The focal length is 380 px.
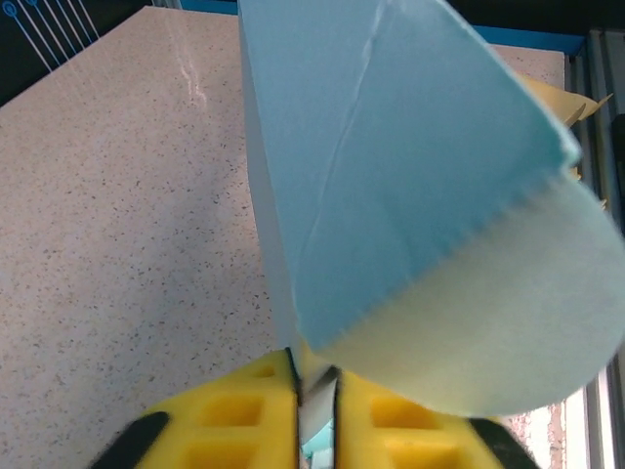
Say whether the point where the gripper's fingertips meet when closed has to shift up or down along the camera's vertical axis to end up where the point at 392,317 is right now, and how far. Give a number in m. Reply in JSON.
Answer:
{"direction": "up", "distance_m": 0.023}

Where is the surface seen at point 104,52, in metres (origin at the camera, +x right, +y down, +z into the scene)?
(-0.330, -0.289, 0.599)

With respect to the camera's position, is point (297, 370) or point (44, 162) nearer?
point (297, 370)

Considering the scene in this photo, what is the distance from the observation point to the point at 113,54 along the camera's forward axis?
59.2 centimetres

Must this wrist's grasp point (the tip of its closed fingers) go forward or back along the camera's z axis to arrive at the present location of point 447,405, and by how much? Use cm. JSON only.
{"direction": "back", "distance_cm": 3.1}

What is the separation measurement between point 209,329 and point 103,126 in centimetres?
33.2

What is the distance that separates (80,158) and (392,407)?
484 mm

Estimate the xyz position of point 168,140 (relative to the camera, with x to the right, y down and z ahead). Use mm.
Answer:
(-171, -112, 451)

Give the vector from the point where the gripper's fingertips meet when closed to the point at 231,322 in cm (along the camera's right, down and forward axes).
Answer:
(-6.5, 3.7, 21.0)

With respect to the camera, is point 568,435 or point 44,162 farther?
point 44,162

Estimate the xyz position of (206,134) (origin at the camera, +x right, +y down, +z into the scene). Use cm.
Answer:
(-12.6, -11.9, 45.3)

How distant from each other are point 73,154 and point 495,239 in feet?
1.679

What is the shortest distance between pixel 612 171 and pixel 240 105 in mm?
416

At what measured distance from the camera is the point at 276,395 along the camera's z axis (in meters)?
0.068

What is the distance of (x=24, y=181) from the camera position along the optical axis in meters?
0.423

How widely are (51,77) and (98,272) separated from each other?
39.9 centimetres

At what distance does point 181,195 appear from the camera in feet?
1.288

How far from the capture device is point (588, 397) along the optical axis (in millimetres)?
252

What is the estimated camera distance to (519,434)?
0.241 meters

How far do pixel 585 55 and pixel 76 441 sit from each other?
0.710 m

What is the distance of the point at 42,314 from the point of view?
0.318 meters

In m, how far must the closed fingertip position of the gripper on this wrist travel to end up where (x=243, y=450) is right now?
0.039

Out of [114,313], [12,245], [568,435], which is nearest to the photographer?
[568,435]

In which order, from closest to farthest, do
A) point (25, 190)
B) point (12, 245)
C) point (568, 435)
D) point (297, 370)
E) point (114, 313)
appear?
point (297, 370) < point (568, 435) < point (114, 313) < point (12, 245) < point (25, 190)

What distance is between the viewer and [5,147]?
0.463 metres

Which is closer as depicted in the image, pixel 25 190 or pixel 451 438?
pixel 451 438

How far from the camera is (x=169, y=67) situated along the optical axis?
1.823 ft
